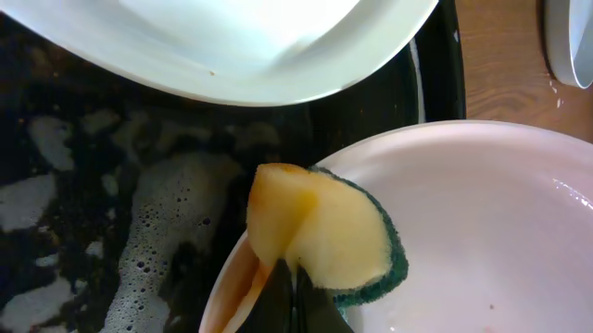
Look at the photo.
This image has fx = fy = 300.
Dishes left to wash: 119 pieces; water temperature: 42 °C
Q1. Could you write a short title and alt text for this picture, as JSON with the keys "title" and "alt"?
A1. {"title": "Doing the Dishes", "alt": "A dark gripper holds a yellow and green sponge against a pale plate, with another white dish and a wet black surface nearby."}

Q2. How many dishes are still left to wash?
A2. There are 119 pieces left to wash.

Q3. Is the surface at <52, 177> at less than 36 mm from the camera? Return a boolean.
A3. False

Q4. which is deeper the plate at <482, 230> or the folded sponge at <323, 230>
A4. The plate.

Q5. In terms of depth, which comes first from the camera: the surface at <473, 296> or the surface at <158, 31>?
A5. The surface at <158, 31>.

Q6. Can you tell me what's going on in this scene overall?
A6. A dark gripper is pressing a yellow sponge with a green scrubbing layer against a pale plate. Another white dish sits nearby, and the black surface around them is wet and bubbly. A bit of brown wooden surface shows in the top right corner.

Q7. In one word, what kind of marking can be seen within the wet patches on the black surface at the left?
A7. Bubbles

